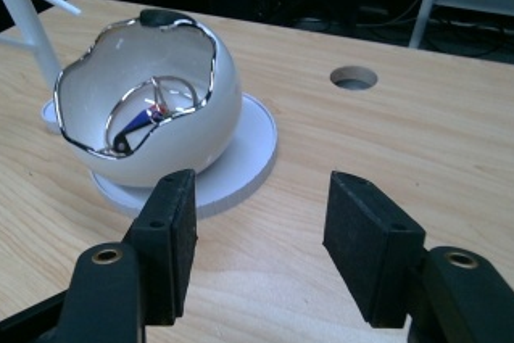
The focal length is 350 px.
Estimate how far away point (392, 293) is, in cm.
7.7
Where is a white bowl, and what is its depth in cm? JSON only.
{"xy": [147, 94], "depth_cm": 30.5}
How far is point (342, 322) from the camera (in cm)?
20.8
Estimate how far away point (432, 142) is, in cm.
30.1
